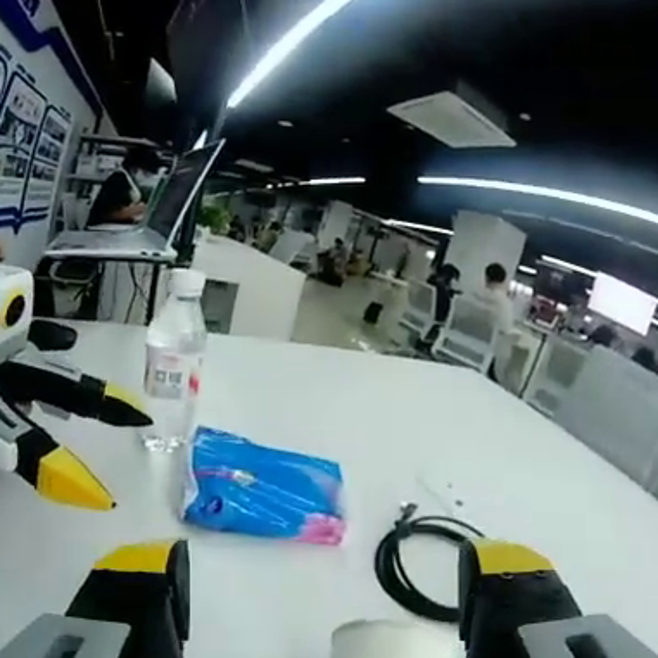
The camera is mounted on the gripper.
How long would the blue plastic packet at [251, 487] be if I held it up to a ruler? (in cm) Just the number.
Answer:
12.9
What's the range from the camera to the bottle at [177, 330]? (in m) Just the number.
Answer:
0.298
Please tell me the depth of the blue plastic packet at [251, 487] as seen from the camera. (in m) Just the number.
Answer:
0.282
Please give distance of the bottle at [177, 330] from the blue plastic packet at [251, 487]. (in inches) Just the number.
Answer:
5.8
